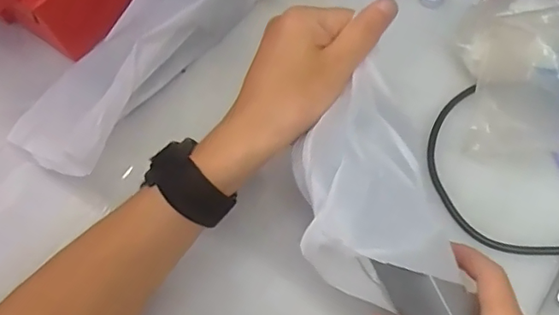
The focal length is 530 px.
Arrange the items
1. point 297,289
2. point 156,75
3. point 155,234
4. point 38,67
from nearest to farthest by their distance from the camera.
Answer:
point 155,234 → point 297,289 → point 156,75 → point 38,67

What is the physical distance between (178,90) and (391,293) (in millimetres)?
248

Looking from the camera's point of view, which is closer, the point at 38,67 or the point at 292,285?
the point at 292,285

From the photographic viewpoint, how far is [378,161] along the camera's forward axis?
0.286m

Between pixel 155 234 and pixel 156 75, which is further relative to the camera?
pixel 156 75

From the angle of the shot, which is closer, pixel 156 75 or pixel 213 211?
pixel 213 211

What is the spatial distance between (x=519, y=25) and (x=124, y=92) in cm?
29.0

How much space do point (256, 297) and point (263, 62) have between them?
0.164 metres

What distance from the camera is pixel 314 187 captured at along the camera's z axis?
29.7 cm

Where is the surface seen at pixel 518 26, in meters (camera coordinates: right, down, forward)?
(0.174, -0.095, 0.367)

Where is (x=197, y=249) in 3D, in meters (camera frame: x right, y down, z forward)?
(-0.057, 0.064, 0.389)

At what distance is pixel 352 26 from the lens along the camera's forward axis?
0.326m

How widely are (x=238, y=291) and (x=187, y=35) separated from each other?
0.670 ft

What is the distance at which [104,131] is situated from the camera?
15.15 inches

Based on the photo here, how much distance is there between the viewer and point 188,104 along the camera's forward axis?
0.465 meters

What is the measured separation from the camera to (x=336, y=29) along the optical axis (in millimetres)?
324

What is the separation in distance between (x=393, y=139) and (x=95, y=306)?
197 millimetres

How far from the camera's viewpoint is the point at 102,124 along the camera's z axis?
0.382 metres

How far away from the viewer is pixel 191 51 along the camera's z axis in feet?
1.476

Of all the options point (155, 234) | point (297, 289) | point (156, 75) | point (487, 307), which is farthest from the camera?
point (156, 75)

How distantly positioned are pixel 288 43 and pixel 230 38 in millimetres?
171

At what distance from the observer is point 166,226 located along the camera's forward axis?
334 mm

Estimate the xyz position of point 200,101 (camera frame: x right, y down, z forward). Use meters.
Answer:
(-0.067, -0.050, 0.469)
